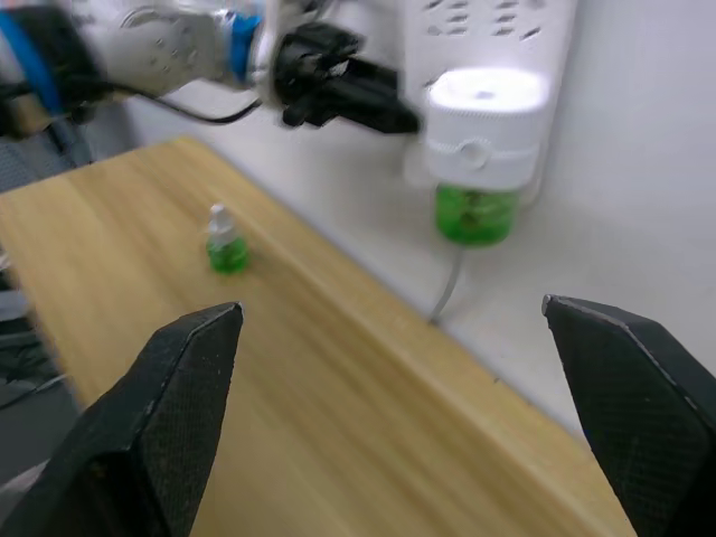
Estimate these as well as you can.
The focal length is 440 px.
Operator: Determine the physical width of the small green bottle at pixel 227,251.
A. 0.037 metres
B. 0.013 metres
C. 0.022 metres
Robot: A
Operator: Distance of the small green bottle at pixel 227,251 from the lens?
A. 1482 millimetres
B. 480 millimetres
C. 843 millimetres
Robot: B
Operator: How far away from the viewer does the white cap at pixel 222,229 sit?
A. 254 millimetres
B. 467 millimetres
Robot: B
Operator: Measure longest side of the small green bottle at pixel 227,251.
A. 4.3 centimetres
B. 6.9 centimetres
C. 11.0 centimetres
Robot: B
